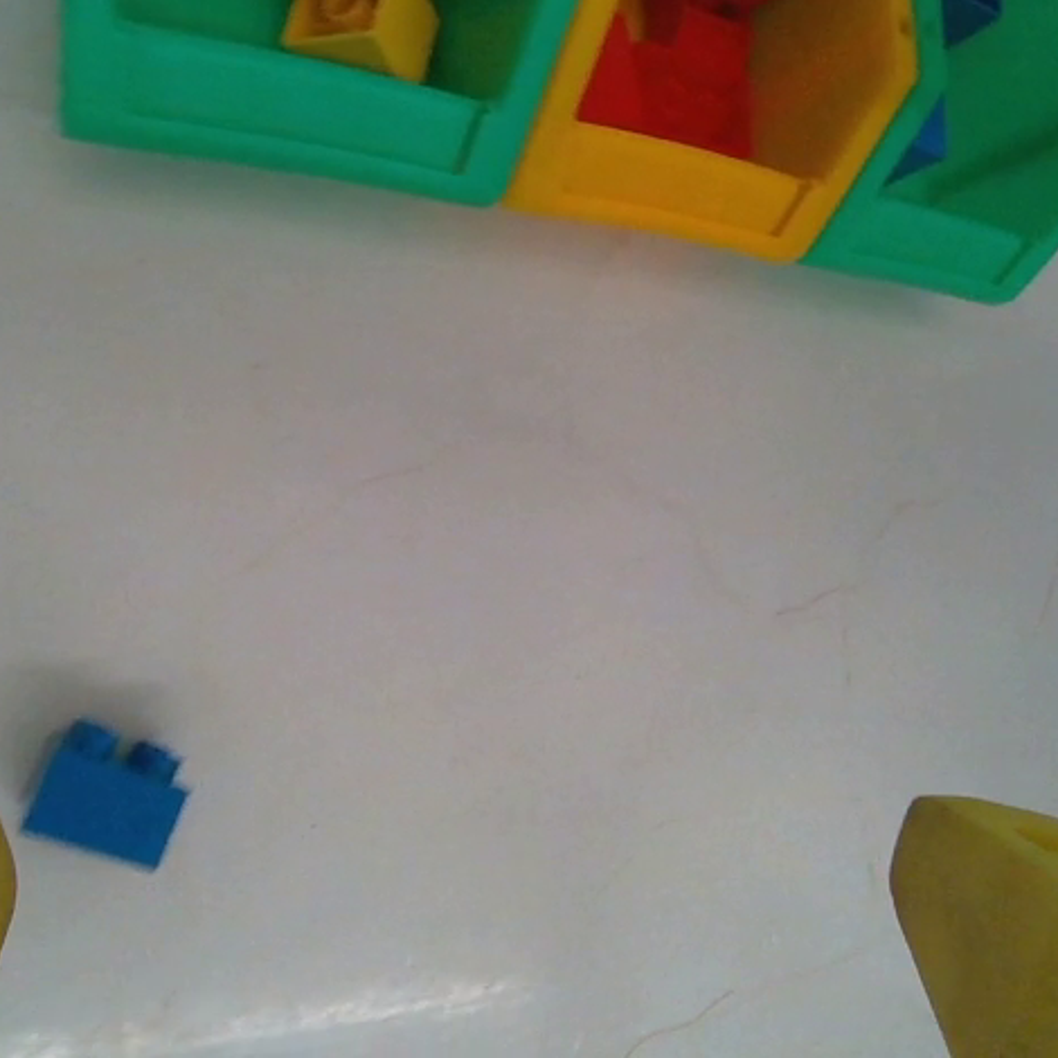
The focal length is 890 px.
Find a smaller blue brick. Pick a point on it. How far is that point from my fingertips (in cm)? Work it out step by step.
Where the fingertips would meet: at (450, 845), depth ≈ 9.4 cm
Smaller blue brick: at (106, 804), depth ≈ 19.7 cm
Forward = object depth − fingertip depth = 19.7 − 9.4 = 10.3 cm
Right of the fingertips ≈ -7.5 cm
Down from the fingertips ≈ 3.0 cm
Straight-line distance = √(forward² + right² + down²) = √(10.3² + (-7.5)² + 3.0²) = 13.1 cm
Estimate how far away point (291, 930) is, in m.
0.242
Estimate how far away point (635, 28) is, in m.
0.319
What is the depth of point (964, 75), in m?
0.370
